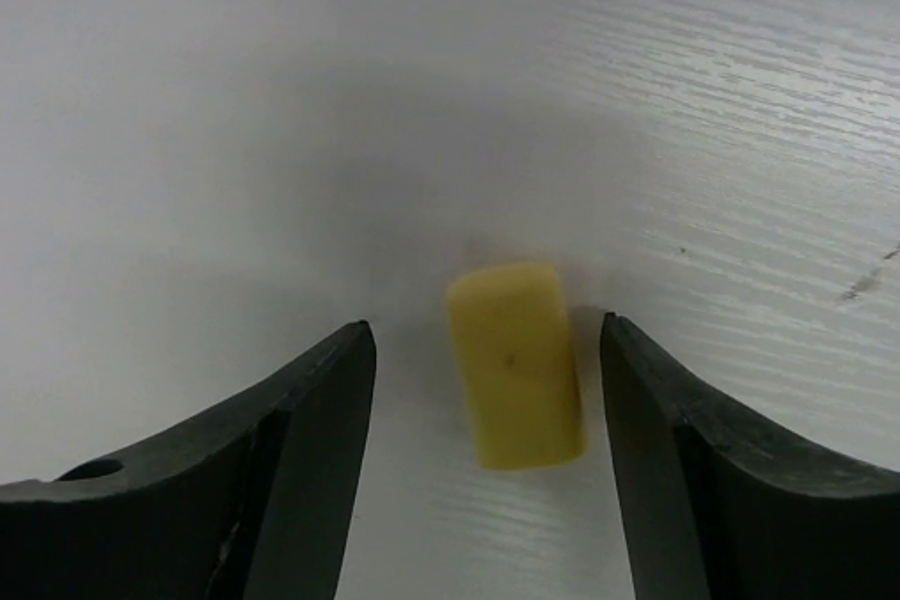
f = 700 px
est. length of the pale yellow highlighter at (510, 322): 42 millimetres.
the pale yellow highlighter at (510, 322) width, estimated: 23 millimetres.
depth at the pale yellow highlighter at (510, 322): 141 millimetres.
